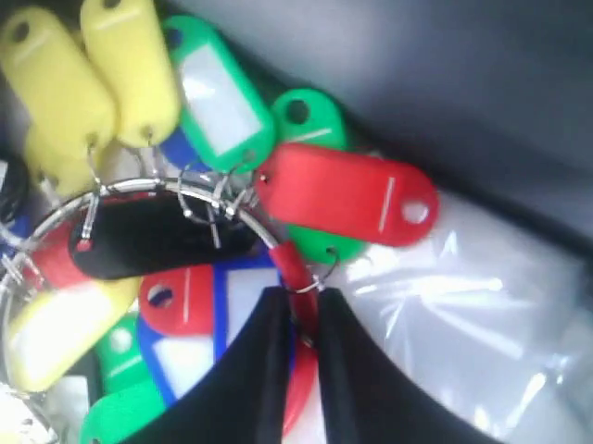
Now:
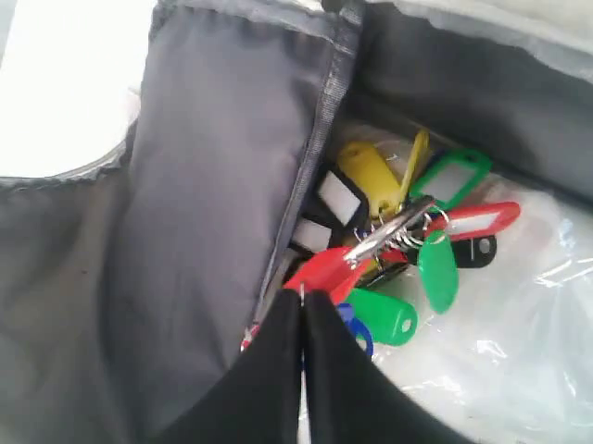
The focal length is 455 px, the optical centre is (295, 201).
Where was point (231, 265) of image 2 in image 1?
out of view
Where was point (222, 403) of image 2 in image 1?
on the gripper
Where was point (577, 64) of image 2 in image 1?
out of view
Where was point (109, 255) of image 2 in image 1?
out of view
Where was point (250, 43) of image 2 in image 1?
out of view
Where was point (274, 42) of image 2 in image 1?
out of view
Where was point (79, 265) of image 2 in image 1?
out of view
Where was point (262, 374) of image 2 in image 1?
on the gripper
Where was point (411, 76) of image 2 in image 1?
out of view
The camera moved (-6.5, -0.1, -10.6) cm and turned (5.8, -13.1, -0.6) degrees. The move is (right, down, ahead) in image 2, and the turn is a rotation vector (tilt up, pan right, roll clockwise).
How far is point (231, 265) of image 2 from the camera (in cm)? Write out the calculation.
Match in image 1: out of view, so can't triangulate
Estimated depth ≈ 23.0 cm
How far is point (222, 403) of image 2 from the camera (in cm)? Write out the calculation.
Match in image 1: it moves with the camera, so can't triangulate
Estimated depth ≈ 6.9 cm
